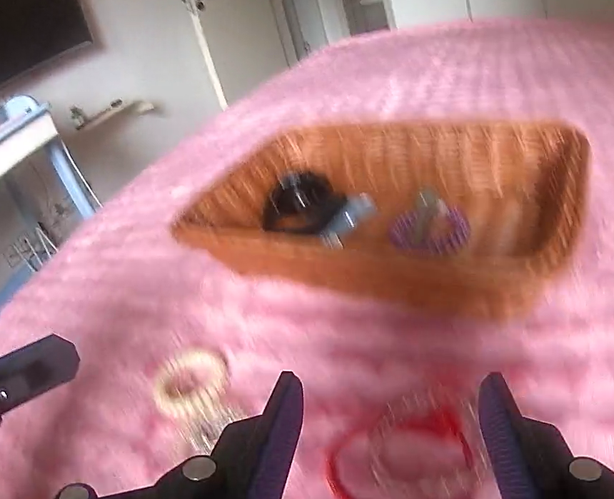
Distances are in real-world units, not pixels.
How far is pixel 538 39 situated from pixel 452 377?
36.08 inches

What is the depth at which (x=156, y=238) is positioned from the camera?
1.537 feet

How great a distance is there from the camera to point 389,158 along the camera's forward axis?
1.262 feet

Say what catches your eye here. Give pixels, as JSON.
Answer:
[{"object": "red bracelet", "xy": [402, 475]}]

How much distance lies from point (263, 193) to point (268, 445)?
1.089 ft

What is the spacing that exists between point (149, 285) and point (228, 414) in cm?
18.9

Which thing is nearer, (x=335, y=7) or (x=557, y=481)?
(x=557, y=481)

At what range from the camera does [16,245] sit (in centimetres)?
142.0

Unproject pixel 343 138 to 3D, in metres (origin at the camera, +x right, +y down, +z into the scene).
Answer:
(0.032, -0.105, 0.407)

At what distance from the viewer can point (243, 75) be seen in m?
2.46

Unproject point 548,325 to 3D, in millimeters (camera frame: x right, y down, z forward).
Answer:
(136, 42, 220)

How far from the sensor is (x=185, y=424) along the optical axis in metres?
0.24

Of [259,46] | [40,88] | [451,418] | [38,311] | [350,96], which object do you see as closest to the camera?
[451,418]

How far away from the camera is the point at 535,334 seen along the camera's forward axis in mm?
218

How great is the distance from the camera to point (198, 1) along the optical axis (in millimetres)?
2043

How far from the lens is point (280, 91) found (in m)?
0.91

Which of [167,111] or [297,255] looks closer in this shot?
[297,255]

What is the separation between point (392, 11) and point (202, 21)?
99.0 cm
